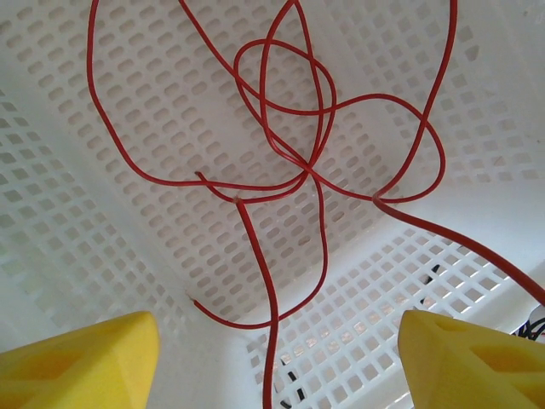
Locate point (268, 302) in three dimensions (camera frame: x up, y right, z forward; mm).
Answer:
(-75, -3, 256)

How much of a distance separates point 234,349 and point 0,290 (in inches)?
6.04

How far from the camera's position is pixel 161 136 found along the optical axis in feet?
0.746

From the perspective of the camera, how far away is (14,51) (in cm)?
20.5

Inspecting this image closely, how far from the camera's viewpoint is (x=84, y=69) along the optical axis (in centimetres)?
21.4

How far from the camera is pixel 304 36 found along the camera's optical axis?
0.227m

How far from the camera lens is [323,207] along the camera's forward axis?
245 millimetres

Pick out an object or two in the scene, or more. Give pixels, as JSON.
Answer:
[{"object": "looped red cable", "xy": [306, 170]}]

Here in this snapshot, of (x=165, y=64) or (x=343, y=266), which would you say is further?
(x=343, y=266)

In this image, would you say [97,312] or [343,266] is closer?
[97,312]

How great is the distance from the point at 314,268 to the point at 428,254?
8.2 centimetres

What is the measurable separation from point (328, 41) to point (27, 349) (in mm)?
232

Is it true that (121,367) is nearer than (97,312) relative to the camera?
Yes

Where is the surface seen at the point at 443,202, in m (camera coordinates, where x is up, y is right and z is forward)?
(0.001, 0.120, 0.234)

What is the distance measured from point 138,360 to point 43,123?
189 mm

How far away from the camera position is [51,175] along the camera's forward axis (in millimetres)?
194

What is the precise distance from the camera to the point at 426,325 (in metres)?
0.080

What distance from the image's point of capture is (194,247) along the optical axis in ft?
0.795
